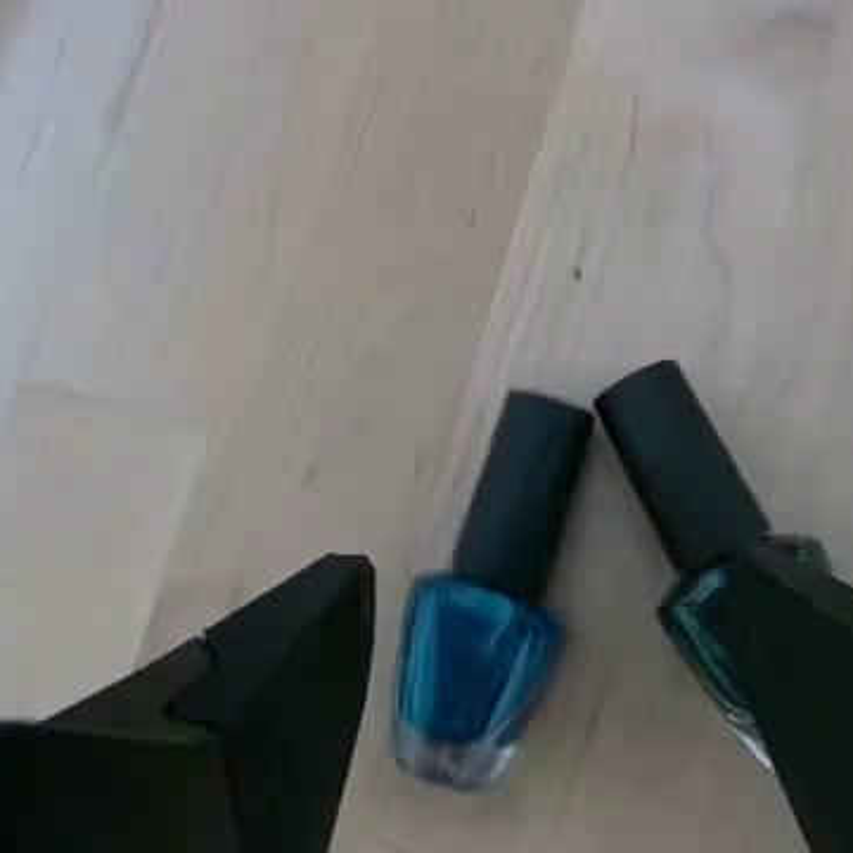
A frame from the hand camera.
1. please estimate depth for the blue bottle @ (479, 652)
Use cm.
11.6
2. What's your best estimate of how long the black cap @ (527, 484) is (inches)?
1.2
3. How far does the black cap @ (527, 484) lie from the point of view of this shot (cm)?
11.9
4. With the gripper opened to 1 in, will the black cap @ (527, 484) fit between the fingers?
yes
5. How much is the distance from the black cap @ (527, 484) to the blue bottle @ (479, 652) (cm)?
2.6
